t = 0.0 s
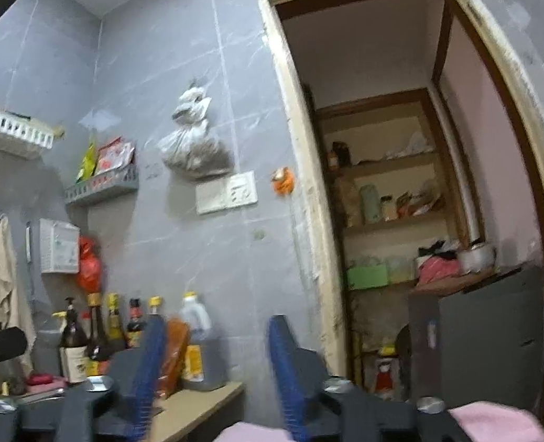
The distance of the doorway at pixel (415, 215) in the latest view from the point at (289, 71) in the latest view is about 4.6 ft.
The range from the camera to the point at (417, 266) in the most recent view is 5.9 ft.
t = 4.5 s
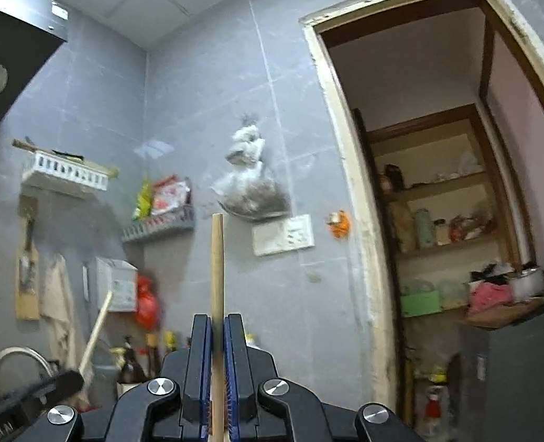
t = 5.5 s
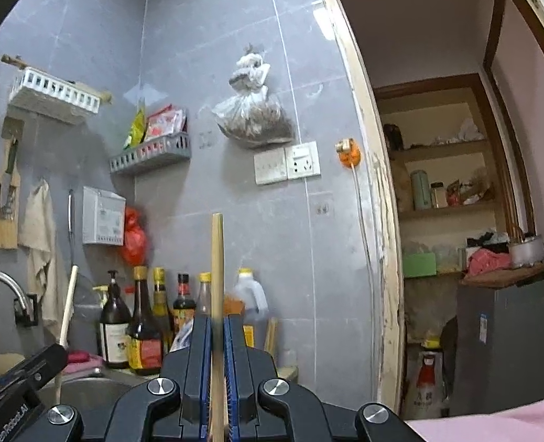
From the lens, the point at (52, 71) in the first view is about 3.0 ft away.
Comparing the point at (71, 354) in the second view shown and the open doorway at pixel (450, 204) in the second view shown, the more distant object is the open doorway at pixel (450, 204) in the second view shown.
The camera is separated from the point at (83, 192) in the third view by 2.7 ft.
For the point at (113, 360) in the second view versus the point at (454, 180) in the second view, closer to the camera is the point at (113, 360) in the second view.
